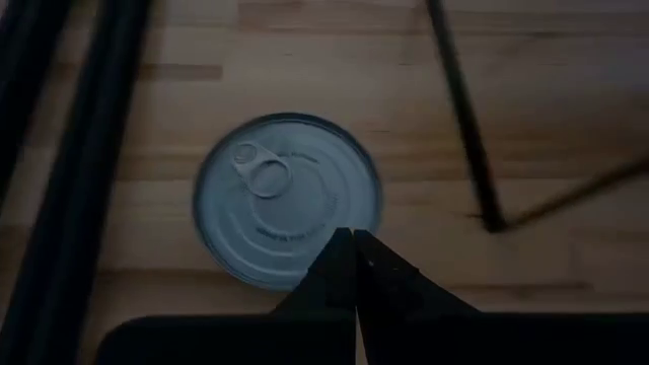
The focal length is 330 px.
Q1. What is the Euclidean distance between the point at [58, 295] and the silver-topped tin at [287, 198]?
A1. 0.112 metres

Q2. how far away is the silver-topped tin at [287, 198] from the camera in this shot
A2. 0.149 metres

Q3. Please report the distance between the lens and the point at [327, 252].
A3. 0.082 metres

Q4. What is the distance between the camera and the point at [58, 295]?
A4. 0.147 metres

Q5. Based on this photo, what's the distance between the point at [439, 131] and the point at [109, 180]?
A5. 0.193 metres

Q6. Which one is deeper in the image, the point at [405, 286] or the point at [439, 131]?
A6. the point at [439, 131]

Q7. The point at [78, 118] is less than 0.4 metres from camera, true?
A7. yes

Q8. the camera and the point at [430, 150] more than 0.12 metres apart?
A8. yes

